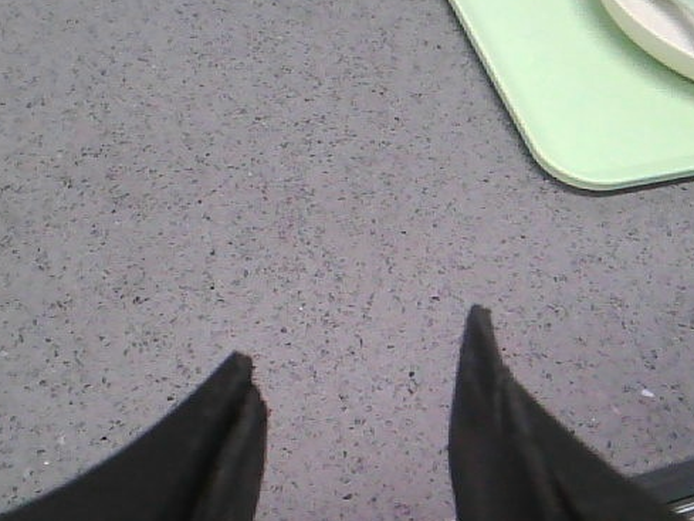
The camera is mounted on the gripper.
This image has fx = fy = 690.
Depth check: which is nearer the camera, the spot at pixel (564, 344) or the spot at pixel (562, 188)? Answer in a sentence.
Of the spot at pixel (562, 188) and the spot at pixel (564, 344), the one nearer the lens is the spot at pixel (564, 344).
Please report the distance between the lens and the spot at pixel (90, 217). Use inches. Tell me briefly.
The depth of the spot at pixel (90, 217) is 13 inches.
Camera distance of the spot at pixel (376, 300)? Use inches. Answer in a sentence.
The distance from the camera to the spot at pixel (376, 300) is 13 inches.
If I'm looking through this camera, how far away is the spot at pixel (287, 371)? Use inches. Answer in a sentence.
Seen from the camera, the spot at pixel (287, 371) lies at a depth of 12 inches.
